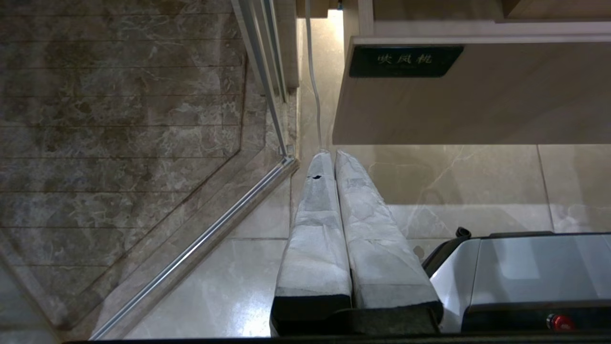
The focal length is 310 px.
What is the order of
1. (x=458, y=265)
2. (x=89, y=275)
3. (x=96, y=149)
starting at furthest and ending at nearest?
(x=96, y=149) → (x=89, y=275) → (x=458, y=265)

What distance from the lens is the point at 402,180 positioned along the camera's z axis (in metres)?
0.629

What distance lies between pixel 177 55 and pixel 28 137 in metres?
0.343

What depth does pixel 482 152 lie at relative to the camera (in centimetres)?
63.9

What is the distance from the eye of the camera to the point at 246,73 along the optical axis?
68.6 cm

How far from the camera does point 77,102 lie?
0.658 metres

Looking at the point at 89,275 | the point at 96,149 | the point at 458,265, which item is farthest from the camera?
the point at 96,149

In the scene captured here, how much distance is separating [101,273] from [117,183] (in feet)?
0.554

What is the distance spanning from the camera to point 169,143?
2.093 feet

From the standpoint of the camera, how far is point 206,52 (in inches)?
27.43

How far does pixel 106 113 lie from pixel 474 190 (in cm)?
77.3

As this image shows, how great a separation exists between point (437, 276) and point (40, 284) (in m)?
0.679

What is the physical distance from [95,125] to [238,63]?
1.067ft

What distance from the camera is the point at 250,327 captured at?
0.561 m

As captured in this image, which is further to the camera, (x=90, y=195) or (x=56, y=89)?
(x=56, y=89)

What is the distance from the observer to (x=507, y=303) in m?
0.373

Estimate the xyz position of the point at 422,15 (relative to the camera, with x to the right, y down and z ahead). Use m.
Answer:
(0.180, -0.236, 0.458)

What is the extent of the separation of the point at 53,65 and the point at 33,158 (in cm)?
21.5

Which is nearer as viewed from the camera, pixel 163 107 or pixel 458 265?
pixel 458 265

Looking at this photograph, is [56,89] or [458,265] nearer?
[458,265]

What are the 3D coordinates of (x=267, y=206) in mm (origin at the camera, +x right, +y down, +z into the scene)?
(-69, 64, 622)

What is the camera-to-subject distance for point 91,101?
2.162 feet

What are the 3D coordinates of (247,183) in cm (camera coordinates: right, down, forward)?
(-10.5, 1.7, 60.7)
